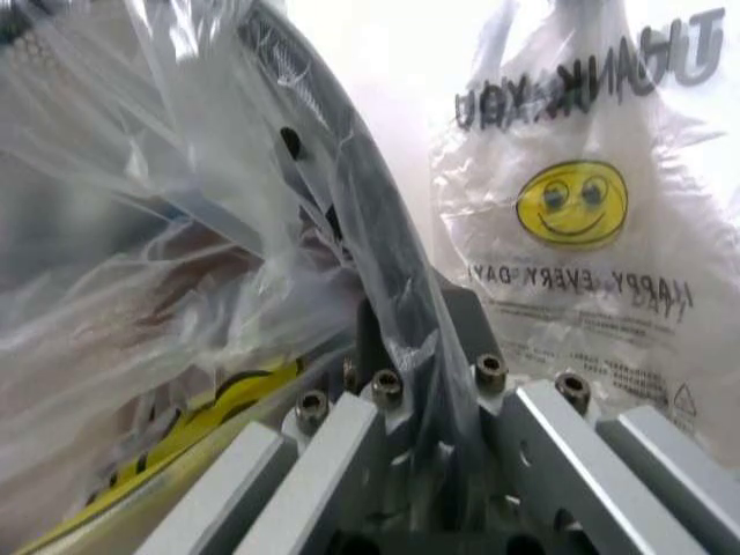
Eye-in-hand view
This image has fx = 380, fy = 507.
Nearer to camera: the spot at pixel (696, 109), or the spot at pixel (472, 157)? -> spot at pixel (696, 109)
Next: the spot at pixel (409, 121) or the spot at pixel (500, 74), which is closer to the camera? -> spot at pixel (500, 74)
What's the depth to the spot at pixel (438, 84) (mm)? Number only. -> 451
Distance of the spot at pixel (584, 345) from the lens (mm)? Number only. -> 365
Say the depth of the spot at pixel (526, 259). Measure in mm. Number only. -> 405
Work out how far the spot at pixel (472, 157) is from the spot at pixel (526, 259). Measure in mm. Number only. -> 106
